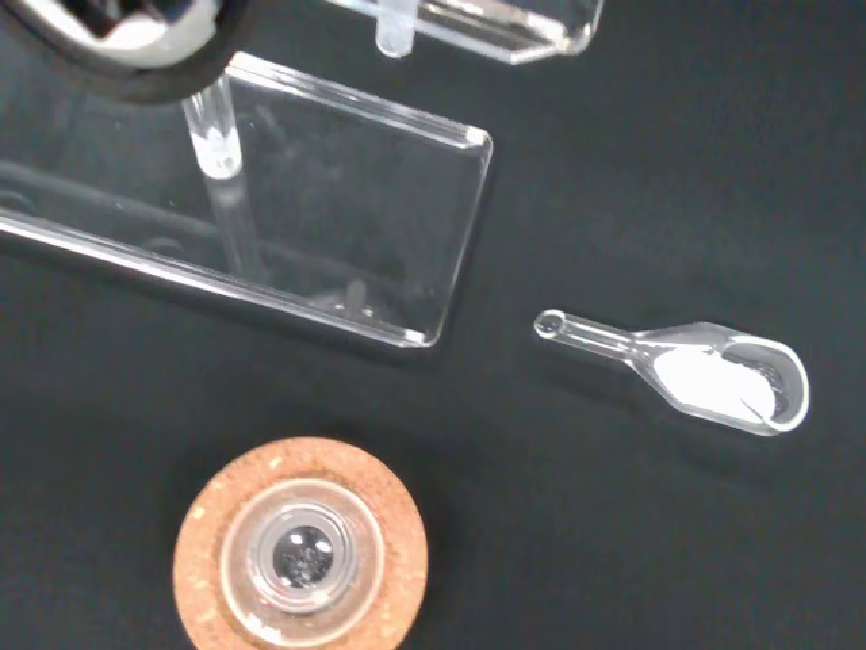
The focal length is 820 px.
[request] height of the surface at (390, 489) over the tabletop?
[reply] It's 1.1 inches up.
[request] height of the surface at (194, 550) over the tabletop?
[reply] It's 0.9 inches up.
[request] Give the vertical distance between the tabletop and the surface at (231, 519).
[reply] Its height is 1.0 inches.
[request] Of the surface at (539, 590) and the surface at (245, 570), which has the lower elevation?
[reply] The surface at (539, 590) is lower.
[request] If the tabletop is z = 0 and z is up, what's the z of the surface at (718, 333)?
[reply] It's 0.8 inches up.
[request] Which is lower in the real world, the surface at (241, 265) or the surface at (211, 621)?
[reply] It's the surface at (241, 265).
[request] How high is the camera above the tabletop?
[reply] The camera is at 11.8 inches.
